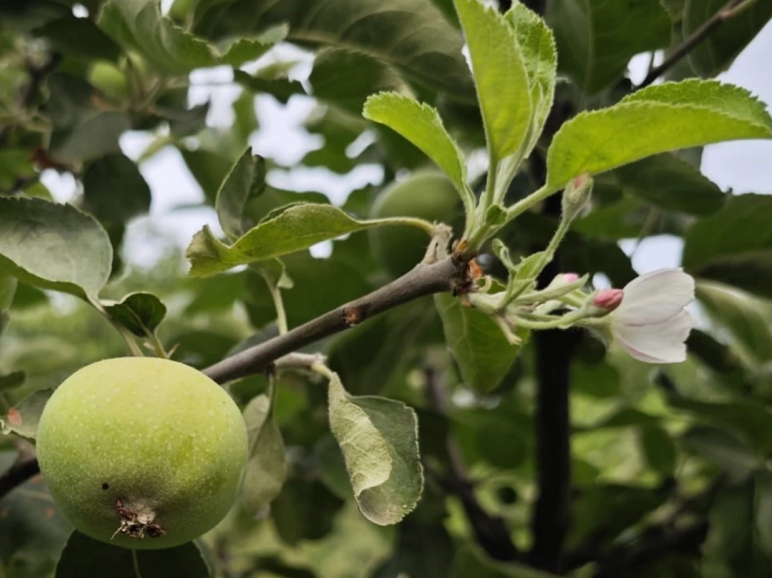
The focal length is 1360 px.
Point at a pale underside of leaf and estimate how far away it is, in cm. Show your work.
Location: (419, 130)
Edges: (374, 95), (465, 169)
Apparent span = √((465 − 374)² + (169 − 95)²) = 117 px
True span ≈ 2.6 cm
Depth = focal length × true span / apparent span = 1360 × 2.6 / 117 = 30.2 cm
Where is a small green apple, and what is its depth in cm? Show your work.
Location: (142, 451)
Edges: (38, 430), (243, 471)
Apparent span = √((243 − 38)² + (471 − 430)²) = 209 px
True span ≈ 4.3 cm
Depth = focal length × true span / apparent span = 1360 × 4.3 / 209 = 28.0 cm
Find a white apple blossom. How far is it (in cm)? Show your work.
Location: (655, 316)
Edges: (640, 360), (670, 269)
Apparent span = √((670 − 640)² + (360 − 269)²) = 96 px
True span ≈ 2.1 cm
Depth = focal length × true span / apparent span = 1360 × 2.1 / 96 = 29.8 cm
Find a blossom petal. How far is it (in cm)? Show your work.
Location: (655, 338)
Edges: (616, 340), (688, 335)
Apparent span = √((688 − 616)² + (340 − 335)²) = 72 px
True span ≈ 1.6 cm
Depth = focal length × true span / apparent span = 1360 × 1.6 / 72 = 30.2 cm
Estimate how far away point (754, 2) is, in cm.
38.9
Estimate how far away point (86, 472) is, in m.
0.276
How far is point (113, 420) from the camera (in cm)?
27.7
